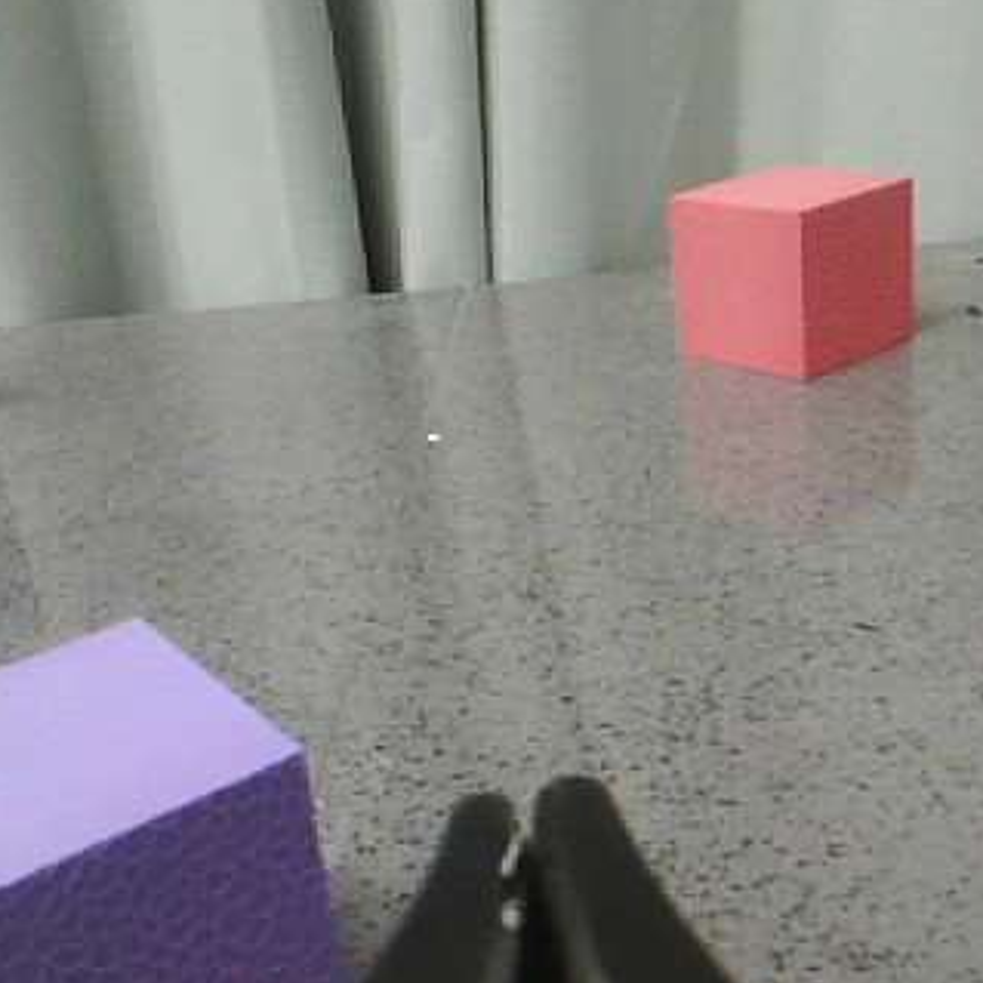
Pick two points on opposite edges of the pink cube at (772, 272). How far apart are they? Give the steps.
Physical size ≈ 8.5 cm
Opposite edges: (673, 272), (913, 272)
Size in pixels = 913 - 673 = 240 px
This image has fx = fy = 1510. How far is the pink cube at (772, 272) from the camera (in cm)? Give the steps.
Distance from the camera = focal length · physical size / size in pixels = 1510 · 8.5 / 240 = 53.5 cm
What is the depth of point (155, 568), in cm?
43.2
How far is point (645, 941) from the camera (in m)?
0.089
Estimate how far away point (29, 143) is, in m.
0.699
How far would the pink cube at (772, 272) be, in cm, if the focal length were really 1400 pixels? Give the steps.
Distance from the camera = focal length · physical size / size in pixels = 1400 · 8.5 / 240 = 49.6 cm
